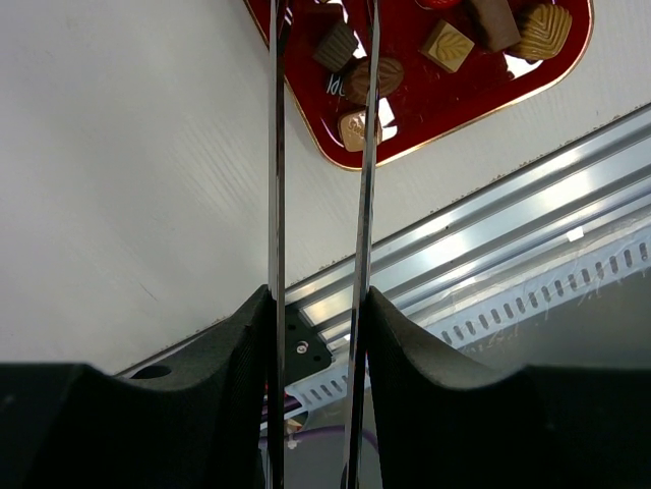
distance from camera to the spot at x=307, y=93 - 24 centimeters.
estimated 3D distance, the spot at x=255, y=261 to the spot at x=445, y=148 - 16 centimeters.
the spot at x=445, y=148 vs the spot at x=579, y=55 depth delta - 4 centimeters.
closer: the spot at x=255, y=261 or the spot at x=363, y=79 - The spot at x=363, y=79.
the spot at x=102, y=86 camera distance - 24 centimeters.
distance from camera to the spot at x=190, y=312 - 33 centimeters.
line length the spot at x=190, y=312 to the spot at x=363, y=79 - 22 centimeters.
